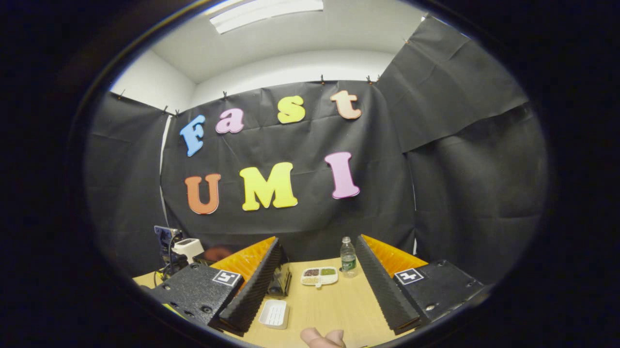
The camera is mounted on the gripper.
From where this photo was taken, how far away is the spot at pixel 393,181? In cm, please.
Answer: 86.4cm
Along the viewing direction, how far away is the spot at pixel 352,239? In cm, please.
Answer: 85.5cm
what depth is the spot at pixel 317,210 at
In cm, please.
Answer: 88.5cm
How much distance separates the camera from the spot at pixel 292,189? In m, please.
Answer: 0.912m
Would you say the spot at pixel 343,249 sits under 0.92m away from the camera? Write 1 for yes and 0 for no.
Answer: 1
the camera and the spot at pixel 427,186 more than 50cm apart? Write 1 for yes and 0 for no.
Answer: 1
